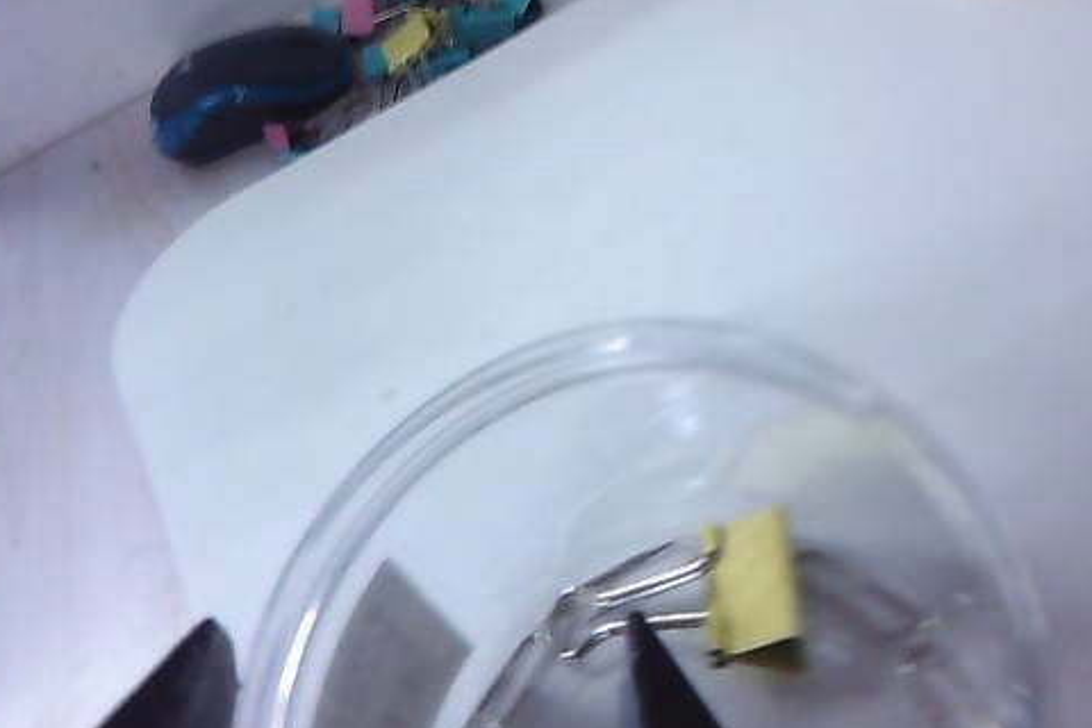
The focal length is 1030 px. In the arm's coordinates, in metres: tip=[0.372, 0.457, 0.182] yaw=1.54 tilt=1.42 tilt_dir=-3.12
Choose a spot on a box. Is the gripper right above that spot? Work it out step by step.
Box: pixel (447, 412)
Where the gripper would land: below the image
Gap right in the image ~ -0.019 m
Gap up in the image ~ 0.056 m
Image right, in the arm's axes = (cos(yaw), sin(yaw)) = (cos(1.54), sin(1.54)) = (0.031, 1.000)
Image up, in the arm's axes = (-sin(yaw), cos(yaw)) = (-1.000, 0.031)
Move = gap right * image right + gap up * image up = -0.019 * (0.031, 1.000) + 0.056 * (-1.000, 0.031) = (-0.057, -0.017) m
Goal = tip + move = (0.372, 0.457) + (-0.057, -0.017) = (0.315, 0.440) m
Length of the move = sqrt((-0.057)**2 + (-0.017)**2) = 0.059 m
Lined up (within 0.02 m)? 0.059 >= 0.02, so no
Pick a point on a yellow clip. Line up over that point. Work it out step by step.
Yellow clip: pixel (756, 583)
Where the gripper would land: below the image
Gap right in the image ~ 0.021 m
Gap up in the image ~ 0.049 m
Image right, in the arm's axes = (cos(yaw), sin(yaw)) = (cos(1.54), sin(1.54)) = (0.031, 1.000)
Image up, in the arm's axes = (-sin(yaw), cos(yaw)) = (-1.000, 0.031)
Move = gap right * image right + gap up * image up = 0.021 * (0.031, 1.000) + 0.049 * (-1.000, 0.031) = (-0.048, 0.023) m
Goal = tip + move = (0.372, 0.457) + (-0.048, 0.023) = (0.324, 0.480) m
Length of the move = sqrt((-0.048)**2 + 0.023**2) = 0.053 m
Lined up before the move (within 0.02 m)? 0.053 >= 0.02, so no
